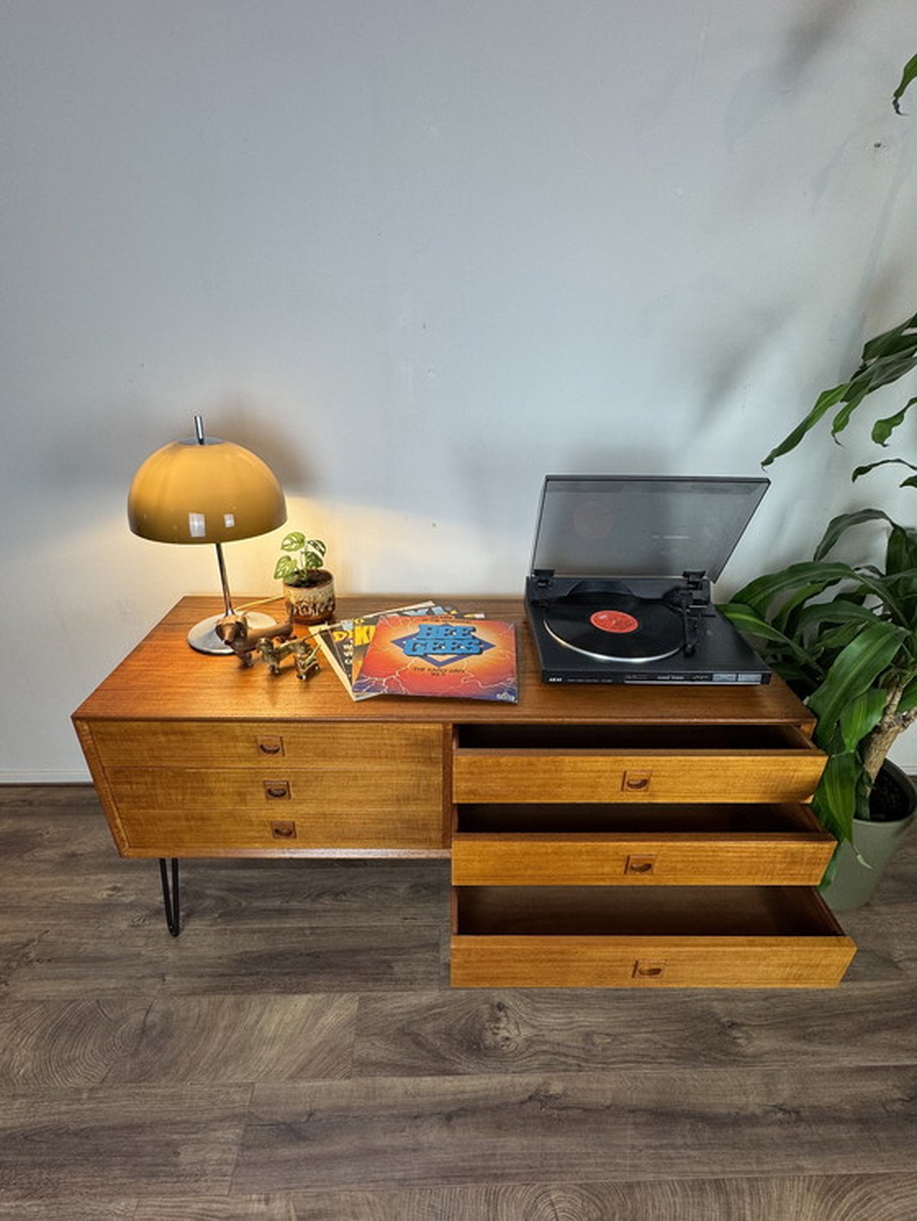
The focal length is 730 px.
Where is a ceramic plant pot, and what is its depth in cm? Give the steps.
Pixel: (873, 843)
Edges: (837, 910), (906, 774)
Size in pixels = sqrt((906 - 837)**2 + (910 - 774)**2) = 153 px
Real size ~ 33.4 cm
Distance = focal length * real size / size in pixels = 730 * 33.4 / 153 = 159.4 cm
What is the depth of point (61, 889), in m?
1.703
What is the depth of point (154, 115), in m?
1.361
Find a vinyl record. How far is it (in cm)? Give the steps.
Pixel: (614, 627)
Edges: (546, 617), (683, 635)
Size in pixels = sqrt((683 - 546)**2 + (635 - 617)**2) = 138 px
Real size ~ 28.1 cm
Distance = focal length * real size / size in pixels = 730 * 28.1 / 138 = 148.6 cm
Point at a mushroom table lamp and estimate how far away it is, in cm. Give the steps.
Pixel: (207, 508)
Edges: (195, 416), (231, 652)
Size in pixels = sqrt((231 - 195)**2 + (652 - 416)**2) = 239 px
Real size ~ 42.9 cm
Distance = focal length * real size / size in pixels = 730 * 42.9 / 239 = 131.0 cm
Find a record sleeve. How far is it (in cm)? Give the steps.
Pixel: (441, 658)
Edges: (364, 658), (514, 660)
Size in pixels = sqrt((514 - 364)**2 + (660 - 658)**2) = 150 px
Real size ~ 29.4 cm
Distance = focal length * real size / size in pixels = 730 * 29.4 / 150 = 143.1 cm
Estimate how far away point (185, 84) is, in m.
1.342
